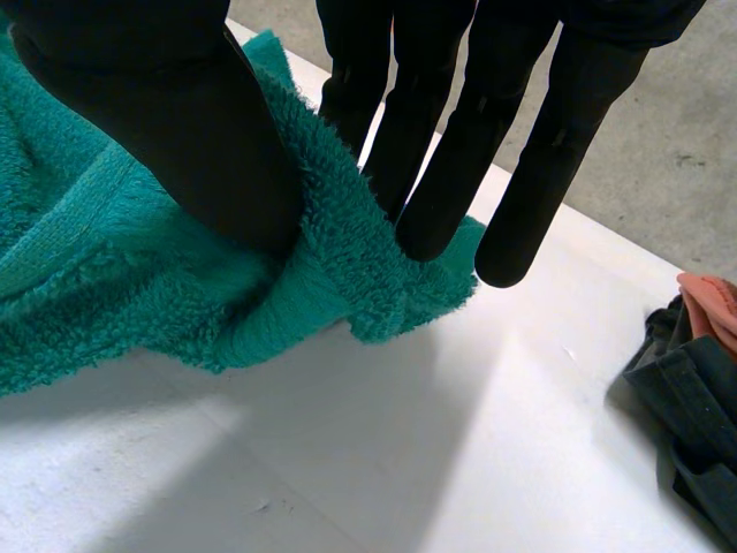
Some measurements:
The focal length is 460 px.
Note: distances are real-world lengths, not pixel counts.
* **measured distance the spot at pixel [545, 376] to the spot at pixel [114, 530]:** 19.9 cm
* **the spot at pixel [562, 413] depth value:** 21.5 cm
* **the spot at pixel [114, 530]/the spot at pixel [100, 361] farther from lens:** the spot at pixel [100, 361]
